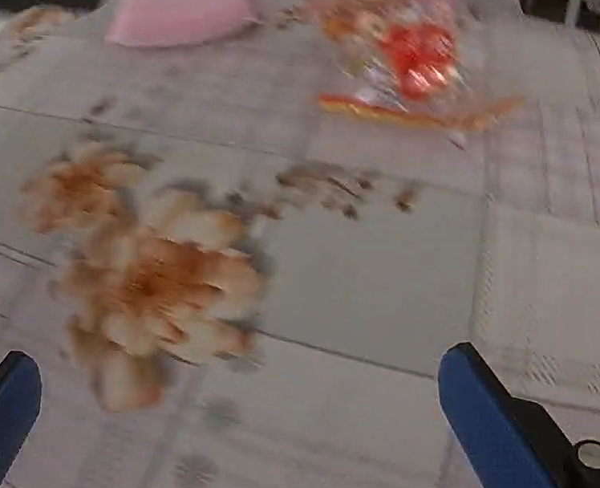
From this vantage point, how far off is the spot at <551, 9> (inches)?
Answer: 50.7 inches.
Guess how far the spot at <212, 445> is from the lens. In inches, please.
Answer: 6.5 inches.
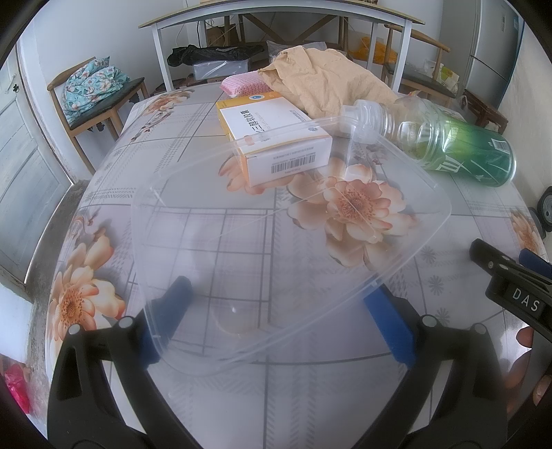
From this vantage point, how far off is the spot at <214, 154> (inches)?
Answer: 7.4 inches.
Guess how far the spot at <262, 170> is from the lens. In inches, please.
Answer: 5.9 inches.
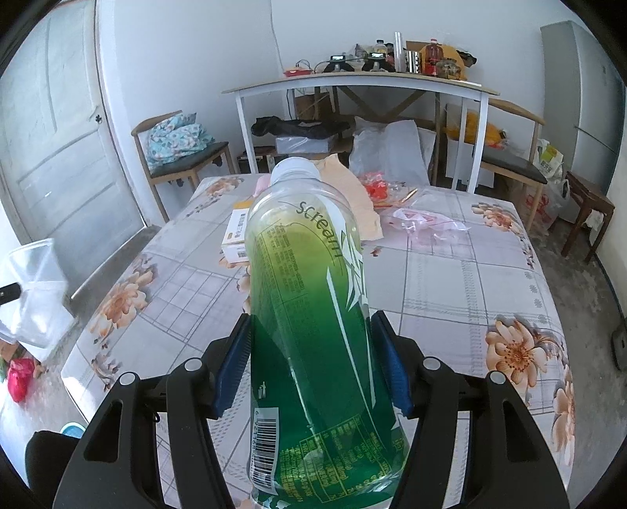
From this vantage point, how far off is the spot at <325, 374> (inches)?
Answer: 3.1 inches.
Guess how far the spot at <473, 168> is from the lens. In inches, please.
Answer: 29.3 inches.
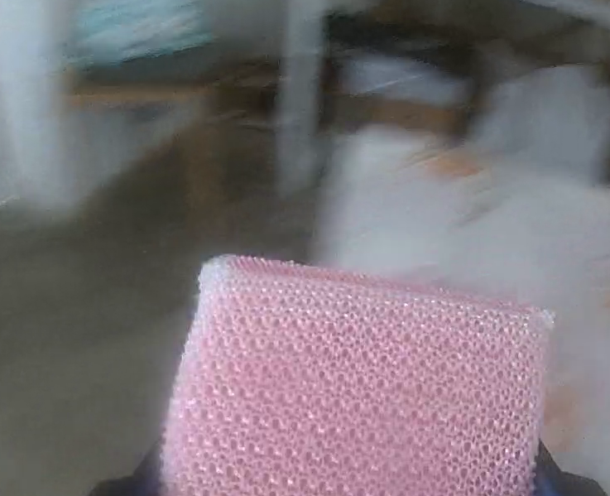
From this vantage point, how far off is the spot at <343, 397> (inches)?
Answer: 3.9 inches.
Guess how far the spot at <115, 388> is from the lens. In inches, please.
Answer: 34.6 inches.
